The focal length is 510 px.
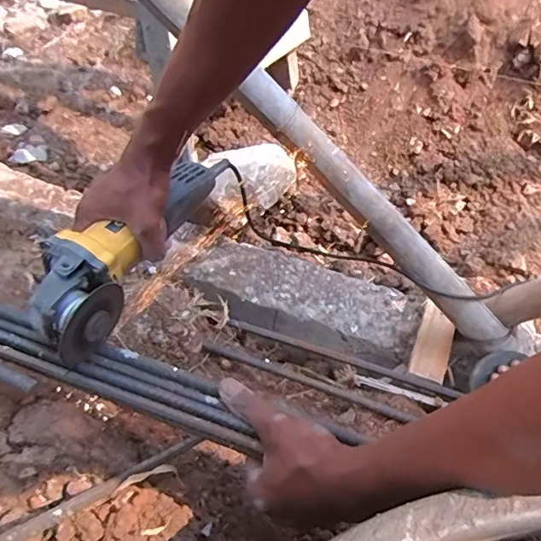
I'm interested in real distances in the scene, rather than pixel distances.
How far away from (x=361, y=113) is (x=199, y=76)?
36.12 inches

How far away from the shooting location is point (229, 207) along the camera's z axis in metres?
1.001

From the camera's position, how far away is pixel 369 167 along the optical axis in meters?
1.236

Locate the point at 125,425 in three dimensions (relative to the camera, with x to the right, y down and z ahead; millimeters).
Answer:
(-169, 182, 601)

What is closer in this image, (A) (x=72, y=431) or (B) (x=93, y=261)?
(A) (x=72, y=431)

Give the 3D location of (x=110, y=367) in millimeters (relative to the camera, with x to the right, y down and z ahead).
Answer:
(-145, 88, 467)

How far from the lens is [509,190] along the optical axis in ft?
3.839

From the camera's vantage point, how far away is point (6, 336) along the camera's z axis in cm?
47.4

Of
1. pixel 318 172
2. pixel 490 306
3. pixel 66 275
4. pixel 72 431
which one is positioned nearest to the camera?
pixel 72 431

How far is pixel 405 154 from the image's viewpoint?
121.2 cm

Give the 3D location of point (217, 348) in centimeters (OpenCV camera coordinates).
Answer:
(-7.6, 11.3, 73.5)

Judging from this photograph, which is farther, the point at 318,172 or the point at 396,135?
the point at 396,135

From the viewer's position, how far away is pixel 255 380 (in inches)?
28.04

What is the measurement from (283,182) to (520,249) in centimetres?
53.8

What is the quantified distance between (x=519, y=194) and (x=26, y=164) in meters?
1.196

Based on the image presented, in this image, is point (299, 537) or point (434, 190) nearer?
point (299, 537)

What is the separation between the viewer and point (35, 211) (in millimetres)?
1094

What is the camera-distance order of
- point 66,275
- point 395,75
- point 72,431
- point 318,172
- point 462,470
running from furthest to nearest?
1. point 395,75
2. point 318,172
3. point 66,275
4. point 72,431
5. point 462,470

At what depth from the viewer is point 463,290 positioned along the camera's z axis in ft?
2.541

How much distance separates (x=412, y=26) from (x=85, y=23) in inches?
45.10

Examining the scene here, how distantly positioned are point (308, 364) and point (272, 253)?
0.239 m

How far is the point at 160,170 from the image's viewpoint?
0.499 meters

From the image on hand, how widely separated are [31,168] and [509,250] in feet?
3.774
